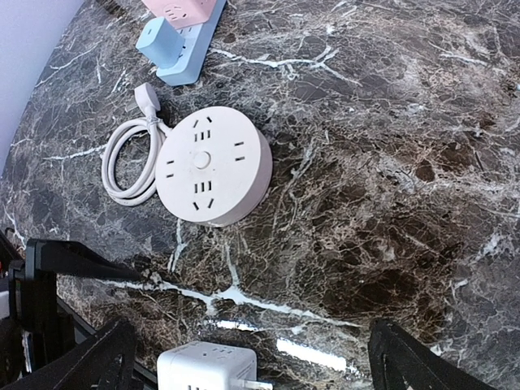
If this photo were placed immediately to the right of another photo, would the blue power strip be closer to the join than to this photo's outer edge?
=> Yes.
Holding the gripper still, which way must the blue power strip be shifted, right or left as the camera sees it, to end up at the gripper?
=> Right.
